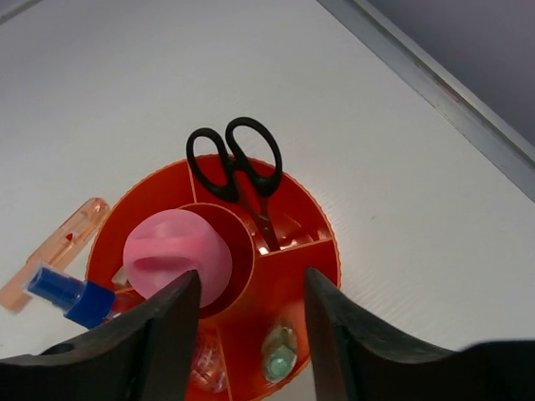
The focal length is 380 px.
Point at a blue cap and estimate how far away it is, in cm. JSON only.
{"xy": [85, 303], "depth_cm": 19.0}
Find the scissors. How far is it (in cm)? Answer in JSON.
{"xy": [265, 185], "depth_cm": 22.7}
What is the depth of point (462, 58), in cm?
35.5
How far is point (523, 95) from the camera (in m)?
0.32
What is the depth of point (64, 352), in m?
0.07
